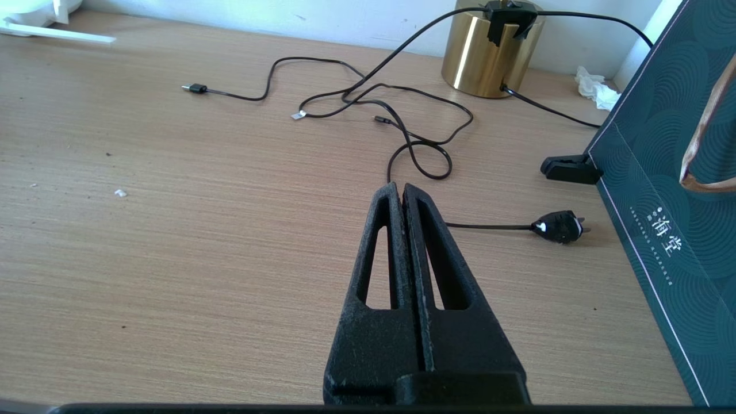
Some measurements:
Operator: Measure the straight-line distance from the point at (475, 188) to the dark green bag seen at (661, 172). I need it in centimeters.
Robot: Approx. 16.6 cm.
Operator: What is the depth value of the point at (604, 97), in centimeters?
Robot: Approx. 52.9 cm.
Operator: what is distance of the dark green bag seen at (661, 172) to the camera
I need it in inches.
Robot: Approx. 13.0 in.
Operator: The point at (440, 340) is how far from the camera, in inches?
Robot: Approx. 2.9 in.
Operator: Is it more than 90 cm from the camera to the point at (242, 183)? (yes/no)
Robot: No.
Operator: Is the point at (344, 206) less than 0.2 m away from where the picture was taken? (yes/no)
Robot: No.
